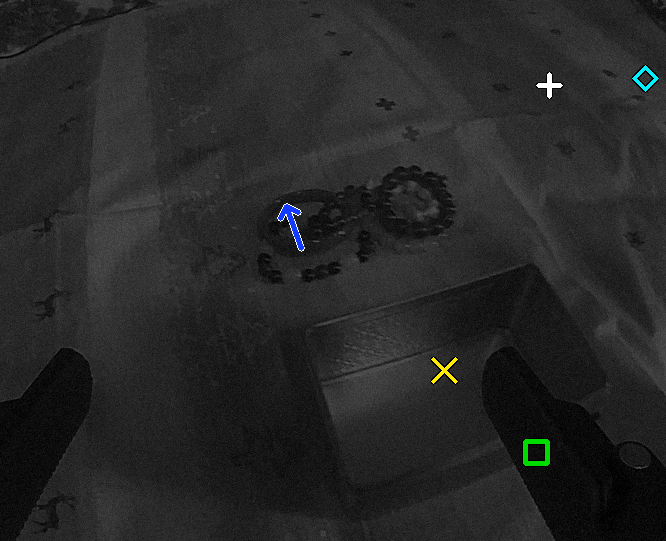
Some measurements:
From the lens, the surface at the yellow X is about 0.29 m away.
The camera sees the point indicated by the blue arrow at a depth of 0.38 m.
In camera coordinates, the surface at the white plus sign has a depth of 0.48 m.
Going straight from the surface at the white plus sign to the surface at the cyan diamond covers 0.18 m.
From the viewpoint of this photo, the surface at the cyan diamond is 0.51 m away.
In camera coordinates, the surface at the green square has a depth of 0.08 m.
